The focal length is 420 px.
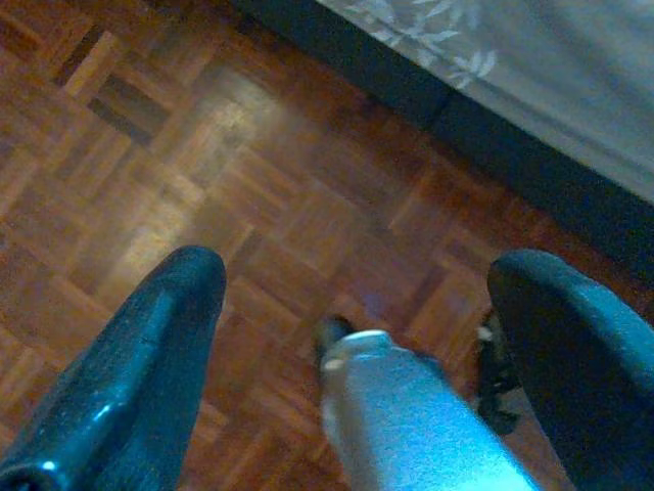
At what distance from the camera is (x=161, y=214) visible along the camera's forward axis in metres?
0.666

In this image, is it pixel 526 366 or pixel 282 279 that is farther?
pixel 282 279

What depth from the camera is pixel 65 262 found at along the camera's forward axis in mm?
662

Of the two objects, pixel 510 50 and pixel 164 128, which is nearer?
pixel 510 50

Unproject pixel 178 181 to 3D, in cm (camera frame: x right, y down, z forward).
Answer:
(-24.1, -10.4, 66.8)

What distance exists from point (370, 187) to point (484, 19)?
0.329 metres

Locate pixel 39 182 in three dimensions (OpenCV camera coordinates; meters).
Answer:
(-0.471, -0.104, 0.668)

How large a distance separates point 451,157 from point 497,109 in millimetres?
209

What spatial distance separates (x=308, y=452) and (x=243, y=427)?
0.112 metres

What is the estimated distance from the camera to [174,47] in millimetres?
676

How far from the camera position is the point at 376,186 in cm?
67.1

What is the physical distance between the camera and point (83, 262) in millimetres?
662

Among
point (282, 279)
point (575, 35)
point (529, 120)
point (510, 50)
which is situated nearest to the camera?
point (575, 35)

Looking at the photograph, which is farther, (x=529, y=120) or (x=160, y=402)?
(x=529, y=120)

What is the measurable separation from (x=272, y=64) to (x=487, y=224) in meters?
0.445

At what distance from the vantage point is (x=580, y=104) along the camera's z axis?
0.387 m

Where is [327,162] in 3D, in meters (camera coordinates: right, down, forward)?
(0.004, -0.137, 0.671)

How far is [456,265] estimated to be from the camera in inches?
26.32

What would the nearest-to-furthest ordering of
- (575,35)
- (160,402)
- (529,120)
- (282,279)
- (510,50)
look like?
(160,402) < (575,35) < (510,50) < (529,120) < (282,279)

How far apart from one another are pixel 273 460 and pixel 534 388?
0.663 metres

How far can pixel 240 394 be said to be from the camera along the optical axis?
0.654 metres

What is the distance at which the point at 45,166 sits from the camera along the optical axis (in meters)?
0.670

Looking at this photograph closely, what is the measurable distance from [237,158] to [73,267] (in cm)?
32.1
